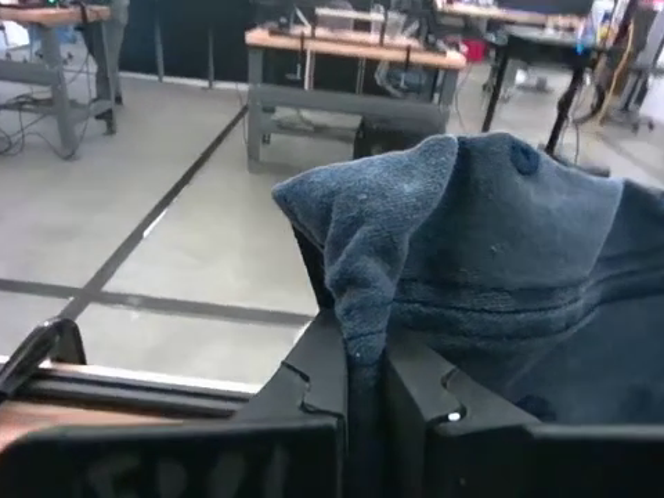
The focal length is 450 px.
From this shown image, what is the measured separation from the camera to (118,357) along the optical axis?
1466 mm

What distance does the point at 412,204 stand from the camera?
0.099 m

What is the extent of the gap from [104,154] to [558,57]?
2.941 meters

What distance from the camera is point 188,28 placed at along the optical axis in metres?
4.206

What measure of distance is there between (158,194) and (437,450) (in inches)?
105.81

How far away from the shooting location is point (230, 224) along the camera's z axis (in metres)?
2.319

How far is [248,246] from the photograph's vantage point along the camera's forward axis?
215.3 centimetres

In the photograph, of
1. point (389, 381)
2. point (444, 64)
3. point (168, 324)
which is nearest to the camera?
point (389, 381)

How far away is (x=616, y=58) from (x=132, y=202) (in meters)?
2.917

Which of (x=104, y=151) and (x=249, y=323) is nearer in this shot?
(x=249, y=323)

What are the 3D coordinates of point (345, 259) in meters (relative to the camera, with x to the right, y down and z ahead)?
(0.003, 0.002, 0.098)

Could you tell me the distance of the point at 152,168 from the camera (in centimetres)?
283.7

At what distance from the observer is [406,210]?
0.098 metres

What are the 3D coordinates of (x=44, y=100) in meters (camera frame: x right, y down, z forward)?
(-1.865, -0.966, 2.837)

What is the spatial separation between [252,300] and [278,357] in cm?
33.2

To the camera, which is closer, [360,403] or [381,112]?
[360,403]

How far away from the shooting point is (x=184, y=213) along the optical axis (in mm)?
2369

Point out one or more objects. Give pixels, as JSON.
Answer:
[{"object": "hat", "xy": [523, 270]}]
